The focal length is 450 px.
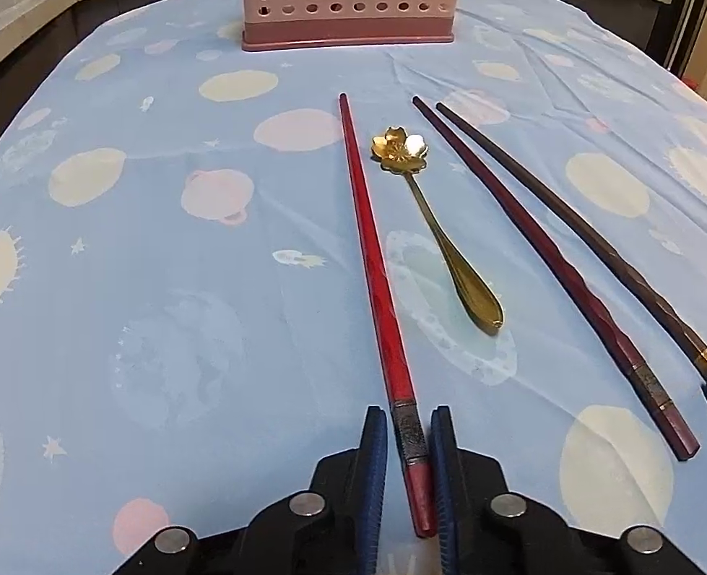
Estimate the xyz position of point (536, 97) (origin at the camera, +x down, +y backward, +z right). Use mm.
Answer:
(-137, -275, 126)

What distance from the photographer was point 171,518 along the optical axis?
0.349ft

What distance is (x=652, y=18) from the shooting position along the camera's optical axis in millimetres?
788

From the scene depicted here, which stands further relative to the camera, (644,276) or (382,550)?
(644,276)

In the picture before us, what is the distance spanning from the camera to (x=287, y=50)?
1.044ft

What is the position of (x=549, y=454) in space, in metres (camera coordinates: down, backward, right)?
(0.050, -0.118, 0.058)

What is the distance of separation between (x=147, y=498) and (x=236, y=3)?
496 mm

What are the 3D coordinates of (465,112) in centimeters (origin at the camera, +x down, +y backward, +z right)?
(-10.7, -25.0, 6.6)

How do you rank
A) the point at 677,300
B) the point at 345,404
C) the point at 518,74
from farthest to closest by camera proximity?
the point at 518,74 > the point at 677,300 > the point at 345,404

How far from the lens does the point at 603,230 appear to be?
185 millimetres

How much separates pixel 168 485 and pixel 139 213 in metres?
0.125

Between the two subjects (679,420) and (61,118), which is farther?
(61,118)

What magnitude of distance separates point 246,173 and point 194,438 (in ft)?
0.423

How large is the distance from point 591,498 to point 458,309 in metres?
0.079

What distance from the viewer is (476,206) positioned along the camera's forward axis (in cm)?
19.1

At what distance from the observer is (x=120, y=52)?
344 millimetres

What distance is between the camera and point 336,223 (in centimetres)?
18.2

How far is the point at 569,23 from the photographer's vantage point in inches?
17.91

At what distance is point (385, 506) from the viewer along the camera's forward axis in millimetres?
110

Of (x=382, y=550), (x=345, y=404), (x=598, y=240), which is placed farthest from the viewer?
(x=598, y=240)

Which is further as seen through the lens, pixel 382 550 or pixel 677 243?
pixel 677 243

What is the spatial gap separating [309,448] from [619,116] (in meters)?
0.310

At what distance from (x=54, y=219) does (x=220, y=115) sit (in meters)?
0.113
